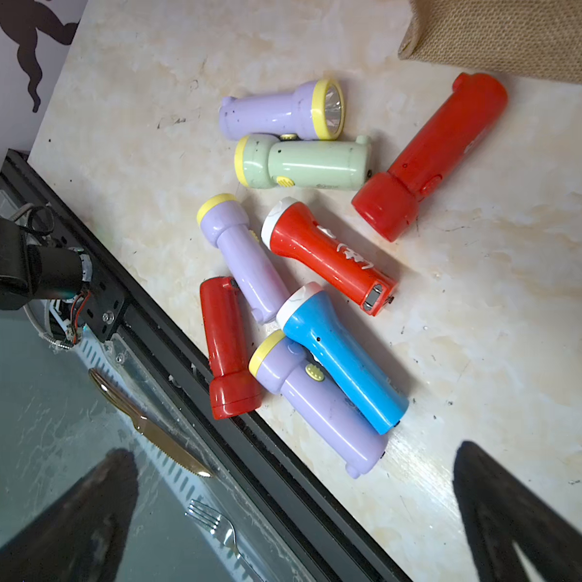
Suppose a light puff of air blows the lilac yellow-ringed plastic flashlight at (x=220, y=217) slightly toward the camera's left. Do the lilac yellow-ringed plastic flashlight at (x=220, y=217) and the red flashlight at (x=389, y=199) end up closer together or further apart?
A) closer together
B) further apart
B

If the red flashlight at (x=389, y=199) is towed to the left on screen, is it being pulled toward the lilac yellow-ringed plastic flashlight at (x=220, y=217)?
A) no
B) yes
B

